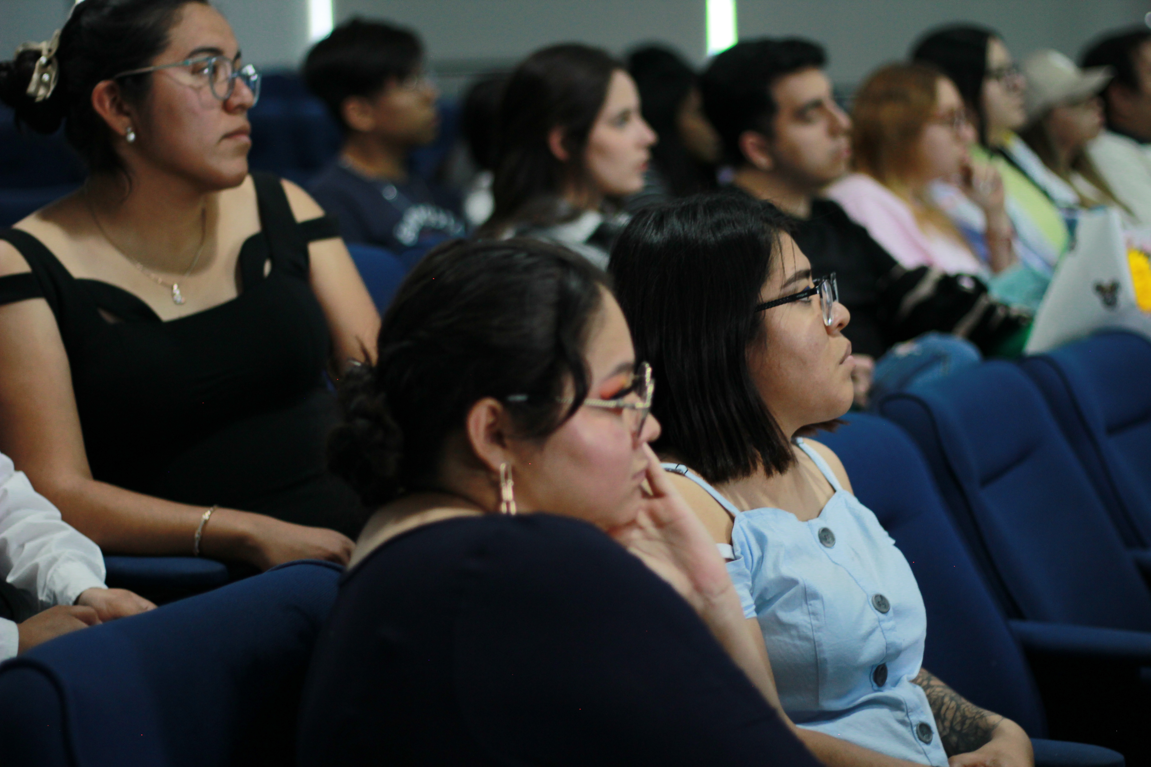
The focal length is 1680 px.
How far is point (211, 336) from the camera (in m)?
1.581
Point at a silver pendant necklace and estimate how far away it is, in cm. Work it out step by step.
Location: (144, 269)
Endpoints: (84, 201), (192, 270)
Span in pixels = √((192 - 84)² + (270 - 201)²) = 128 px
Actual span ≈ 12.2 cm
Distance from the camera = focal length · actual span / span in pixels = 1680 · 12.2 / 128 = 160.1 cm
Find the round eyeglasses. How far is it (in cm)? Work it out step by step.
Location: (212, 75)
Endpoints: (113, 77), (259, 81)
Span in pixels = √((259 - 113)² + (81 - 77)²) = 146 px
Actual span ≈ 13.9 cm
Distance from the camera = focal length · actual span / span in pixels = 1680 · 13.9 / 146 = 159.9 cm
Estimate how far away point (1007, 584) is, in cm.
165.2
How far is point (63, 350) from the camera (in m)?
1.505
